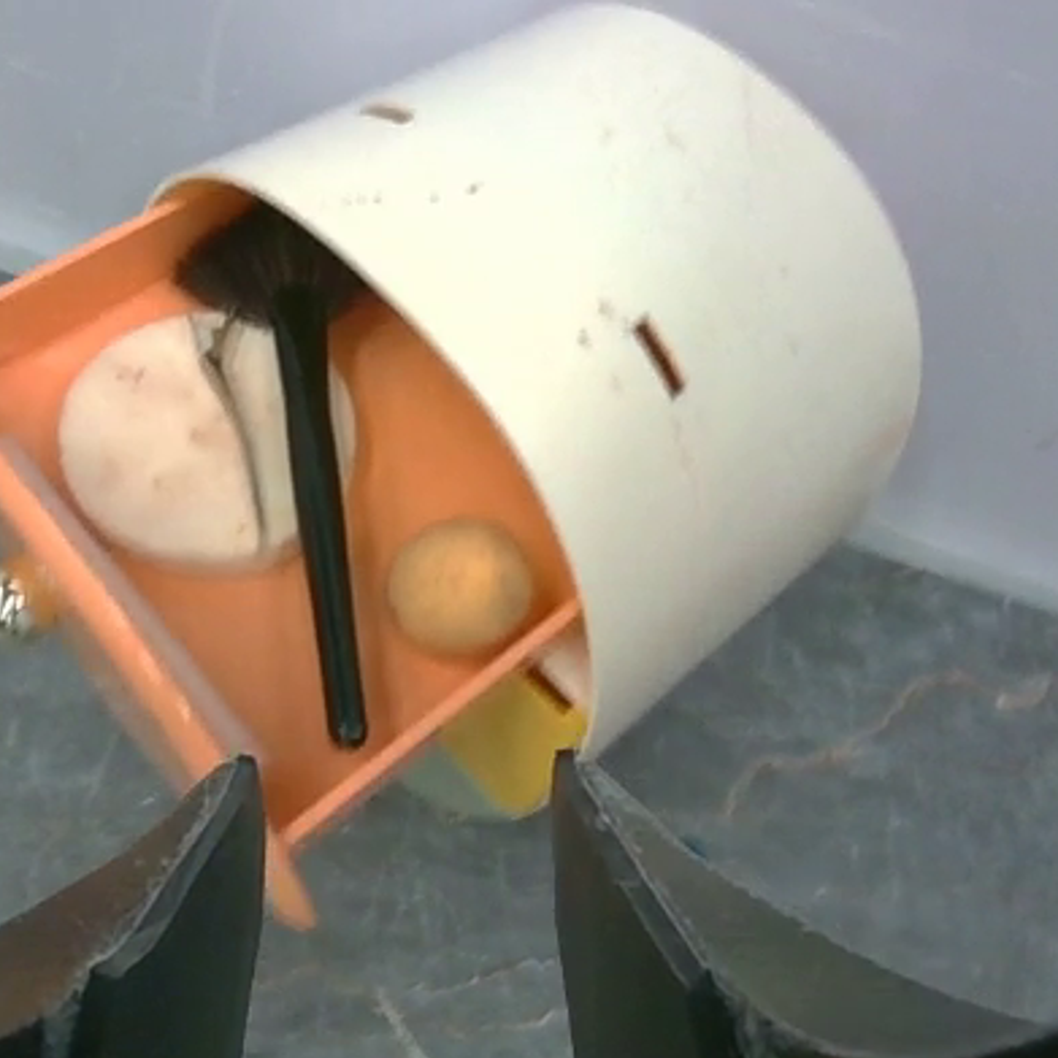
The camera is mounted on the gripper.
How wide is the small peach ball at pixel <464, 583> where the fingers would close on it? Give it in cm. Best guess: 4.0 cm.
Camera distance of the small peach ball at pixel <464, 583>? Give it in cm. Depth: 31.0 cm.
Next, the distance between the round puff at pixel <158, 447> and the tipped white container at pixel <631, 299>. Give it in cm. My estimate is 14.2 cm.
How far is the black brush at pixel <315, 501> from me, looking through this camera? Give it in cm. Its depth is about 32.7 cm.
